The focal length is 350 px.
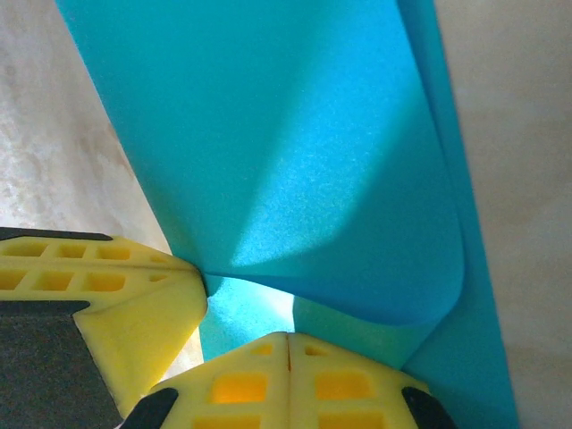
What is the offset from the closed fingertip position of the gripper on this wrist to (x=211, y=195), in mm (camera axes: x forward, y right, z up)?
(3, -21, 42)

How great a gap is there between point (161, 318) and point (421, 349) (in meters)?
0.069

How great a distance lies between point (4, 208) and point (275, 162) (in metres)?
0.425

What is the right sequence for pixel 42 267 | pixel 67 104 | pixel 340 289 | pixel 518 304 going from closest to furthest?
pixel 518 304 < pixel 340 289 < pixel 42 267 < pixel 67 104

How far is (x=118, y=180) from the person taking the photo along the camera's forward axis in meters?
0.138

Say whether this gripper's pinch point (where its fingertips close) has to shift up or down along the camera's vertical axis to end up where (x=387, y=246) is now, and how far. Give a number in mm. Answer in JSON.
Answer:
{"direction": "up", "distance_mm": 30}

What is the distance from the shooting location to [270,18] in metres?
0.063

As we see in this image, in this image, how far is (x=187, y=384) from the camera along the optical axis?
0.065 metres

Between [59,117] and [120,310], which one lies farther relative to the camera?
[59,117]

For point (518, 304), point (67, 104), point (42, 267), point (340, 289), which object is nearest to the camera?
point (518, 304)

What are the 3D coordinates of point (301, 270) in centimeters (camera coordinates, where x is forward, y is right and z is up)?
(8.1, 0.4, -1.2)

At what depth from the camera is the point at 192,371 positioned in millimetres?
70

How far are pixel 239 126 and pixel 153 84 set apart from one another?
0.037 m

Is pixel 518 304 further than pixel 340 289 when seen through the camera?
No

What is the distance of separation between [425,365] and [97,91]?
0.132 metres

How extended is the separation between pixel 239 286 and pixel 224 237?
0.59 inches

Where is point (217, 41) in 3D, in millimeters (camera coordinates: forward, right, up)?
(74, -15, 38)

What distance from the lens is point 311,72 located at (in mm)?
61

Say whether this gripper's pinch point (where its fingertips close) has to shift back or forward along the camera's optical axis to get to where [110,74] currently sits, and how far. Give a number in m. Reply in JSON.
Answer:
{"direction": "forward", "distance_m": 0.019}

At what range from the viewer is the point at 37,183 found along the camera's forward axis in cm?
23.6

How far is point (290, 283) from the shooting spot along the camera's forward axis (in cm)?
8.5

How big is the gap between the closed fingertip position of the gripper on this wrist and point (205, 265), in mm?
38

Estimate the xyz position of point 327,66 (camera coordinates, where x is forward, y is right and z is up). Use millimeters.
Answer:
(59, 7, 25)

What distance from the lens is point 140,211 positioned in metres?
0.133

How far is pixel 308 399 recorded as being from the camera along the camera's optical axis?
2.37 inches

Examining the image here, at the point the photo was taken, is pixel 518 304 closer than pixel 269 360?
Yes

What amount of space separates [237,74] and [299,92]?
0.017 meters
